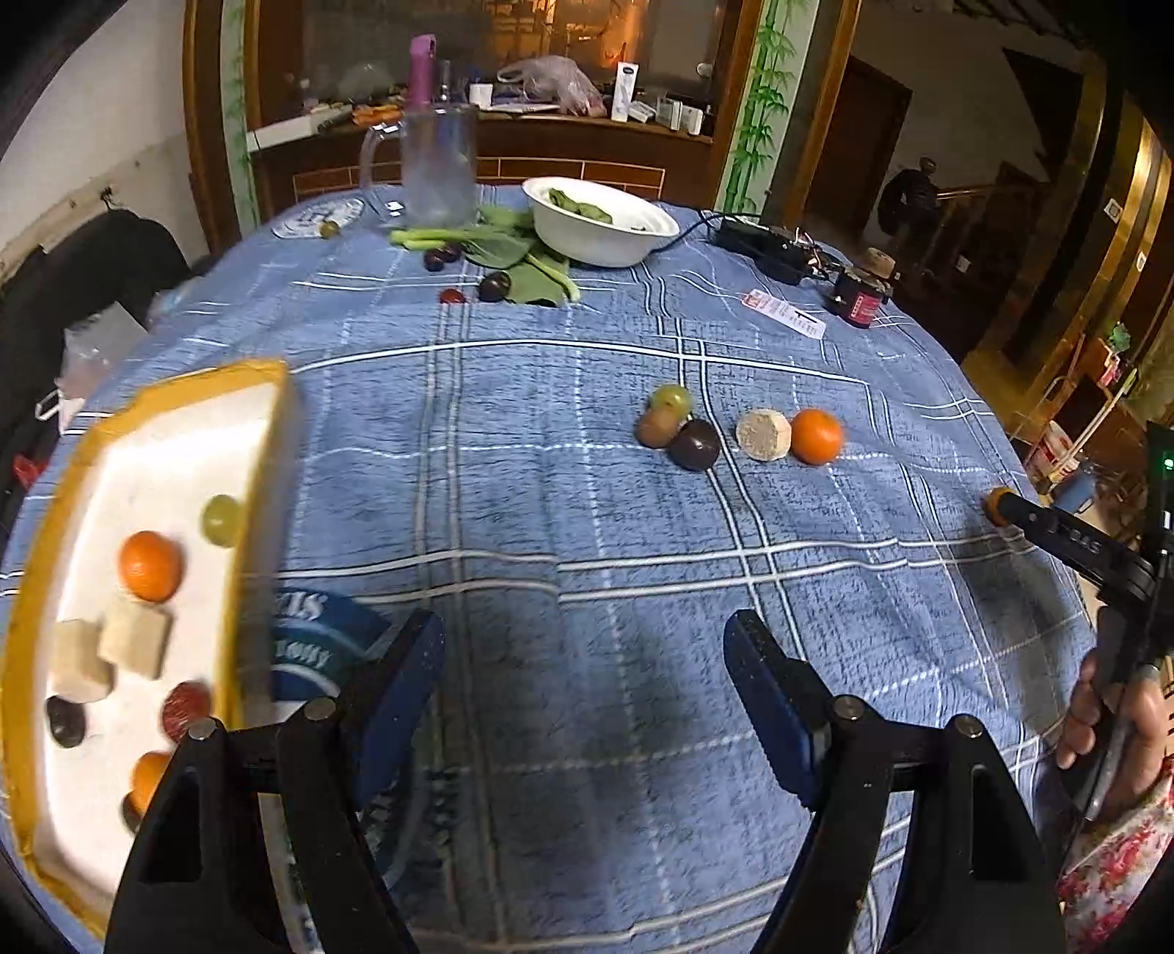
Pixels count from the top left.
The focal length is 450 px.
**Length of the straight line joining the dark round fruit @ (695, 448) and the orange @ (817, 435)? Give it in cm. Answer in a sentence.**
Going straight from the dark round fruit @ (695, 448) to the orange @ (817, 435) covers 8.3 centimeters.

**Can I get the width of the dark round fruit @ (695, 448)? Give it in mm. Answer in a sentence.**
The width across the dark round fruit @ (695, 448) works out to 25 millimeters.

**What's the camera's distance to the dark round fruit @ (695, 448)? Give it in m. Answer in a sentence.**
The dark round fruit @ (695, 448) sits 0.232 meters from the camera.

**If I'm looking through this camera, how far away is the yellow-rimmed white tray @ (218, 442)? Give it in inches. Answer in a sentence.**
Relative to the camera, the yellow-rimmed white tray @ (218, 442) sits at a depth of 8.1 inches.

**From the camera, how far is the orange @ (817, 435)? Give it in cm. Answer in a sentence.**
Along the camera's viewing axis, the orange @ (817, 435) is 24.5 centimeters out.

